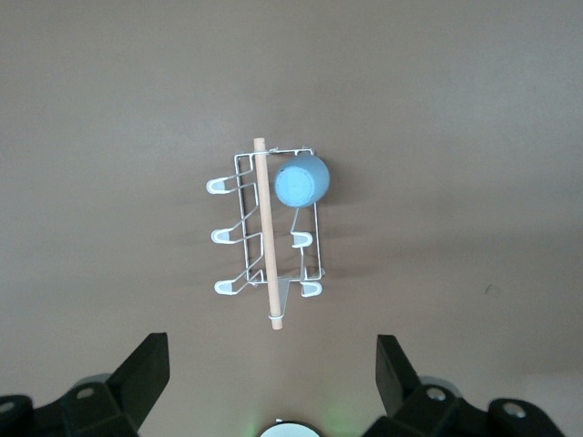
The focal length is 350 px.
estimated depth of the cup seen at (302,180) ... 17.6in
estimated depth of the spot at pixel (533,47) ... 21.9in
distance camera to the rack seen at (269,232) ... 17.7in
the spot at pixel (41,354) z-depth ... 27.4in
depth to the spot at pixel (131,99) ... 23.7in
the spot at pixel (526,269) z-depth ... 24.4in
